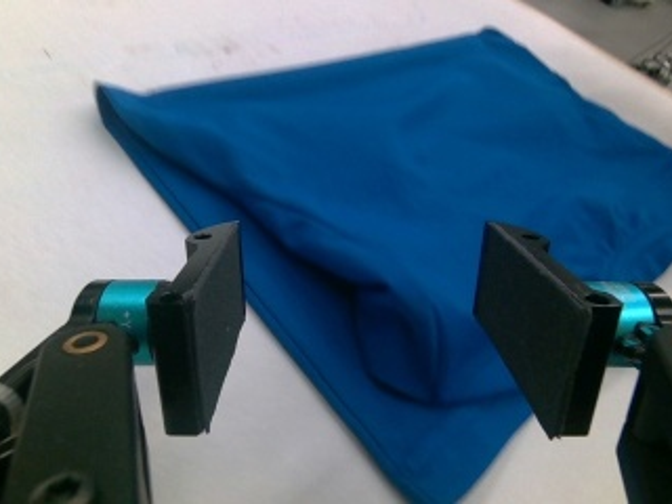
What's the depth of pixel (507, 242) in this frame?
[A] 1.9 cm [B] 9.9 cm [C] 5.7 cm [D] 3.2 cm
[B]
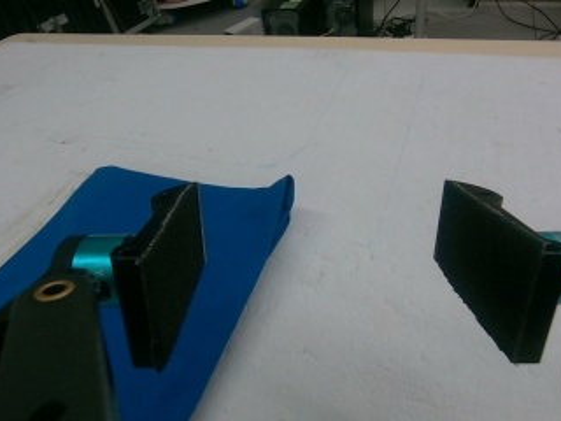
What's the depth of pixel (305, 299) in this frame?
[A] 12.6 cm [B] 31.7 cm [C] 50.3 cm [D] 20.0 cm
[D]
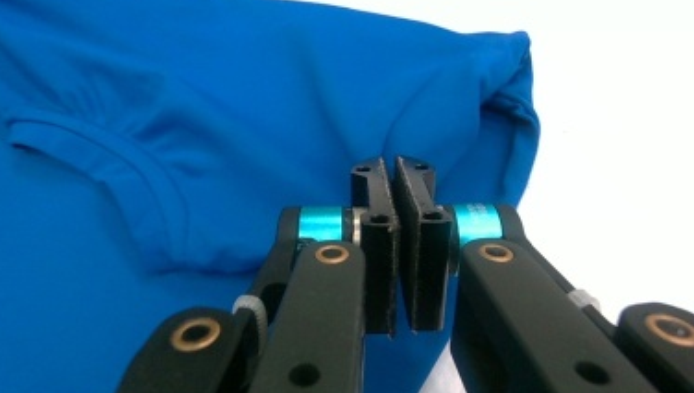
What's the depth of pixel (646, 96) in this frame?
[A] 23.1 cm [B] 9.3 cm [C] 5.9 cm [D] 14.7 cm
[D]
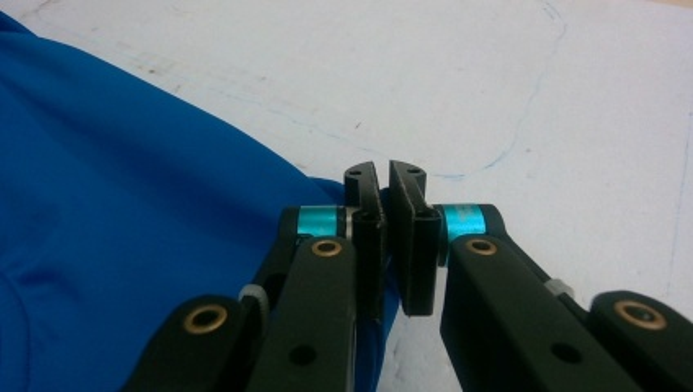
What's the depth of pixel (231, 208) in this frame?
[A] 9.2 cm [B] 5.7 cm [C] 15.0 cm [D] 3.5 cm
[C]
